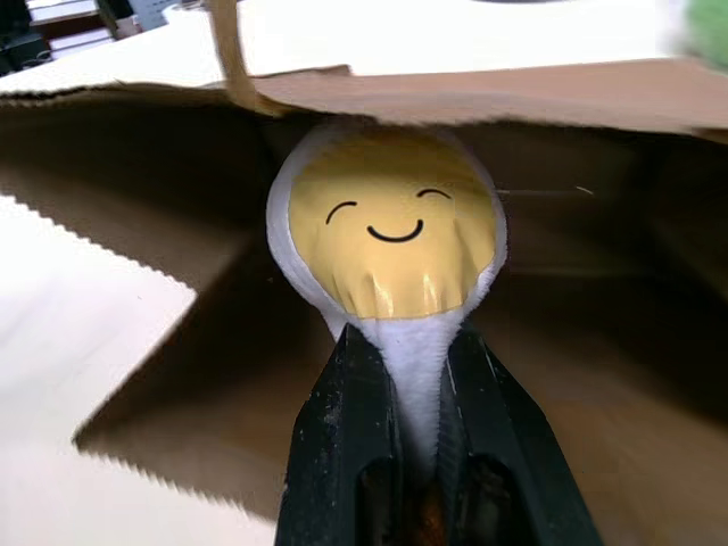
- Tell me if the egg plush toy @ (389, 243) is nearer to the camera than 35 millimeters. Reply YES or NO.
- NO
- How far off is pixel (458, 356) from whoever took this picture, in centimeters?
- 7.1 centimeters
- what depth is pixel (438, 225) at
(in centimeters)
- 7.7 centimeters
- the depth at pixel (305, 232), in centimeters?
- 8.6 centimeters
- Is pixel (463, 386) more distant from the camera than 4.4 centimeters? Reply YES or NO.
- YES
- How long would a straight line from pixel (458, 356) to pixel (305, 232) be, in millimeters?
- 37 millimeters
